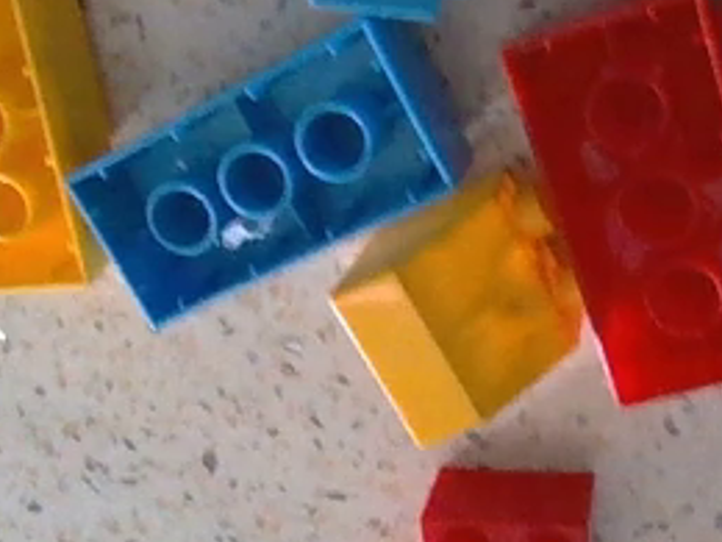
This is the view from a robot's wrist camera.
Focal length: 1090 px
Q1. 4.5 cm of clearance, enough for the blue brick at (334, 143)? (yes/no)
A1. Yes

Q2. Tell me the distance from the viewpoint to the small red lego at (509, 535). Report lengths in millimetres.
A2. 202

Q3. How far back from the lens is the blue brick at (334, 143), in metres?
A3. 0.183

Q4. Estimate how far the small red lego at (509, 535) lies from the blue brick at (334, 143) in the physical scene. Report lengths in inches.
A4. 3.1

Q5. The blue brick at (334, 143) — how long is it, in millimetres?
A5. 67

